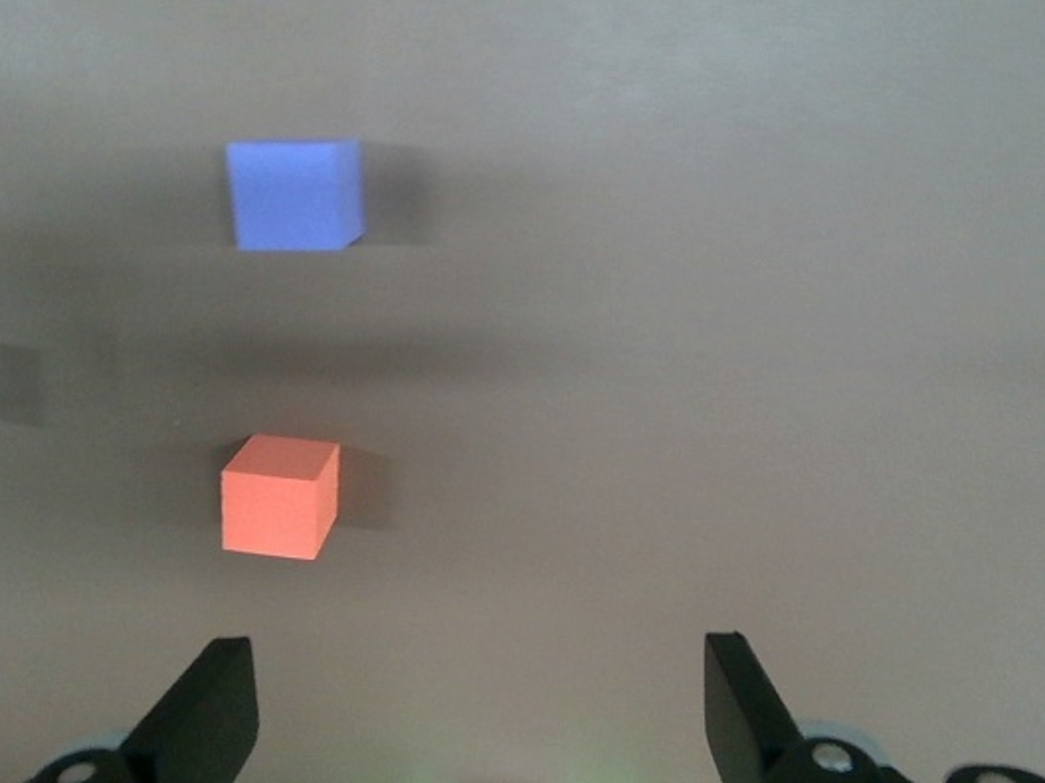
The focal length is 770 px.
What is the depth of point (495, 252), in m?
0.496
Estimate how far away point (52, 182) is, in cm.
48.7
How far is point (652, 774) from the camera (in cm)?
63.9
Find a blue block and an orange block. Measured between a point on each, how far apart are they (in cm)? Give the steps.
Blue block: pixel (295, 188), depth ≈ 42.4 cm
Orange block: pixel (282, 477), depth ≈ 49.3 cm
Difference across the image ≈ 17.3 cm
Depth difference = 49.3 - 42.4 = 6.9 cm
Distance = sqrt(difference across the image^2 + depth difference^2) = sqrt(17.3^2 + 6.9^2) = 18.6 cm
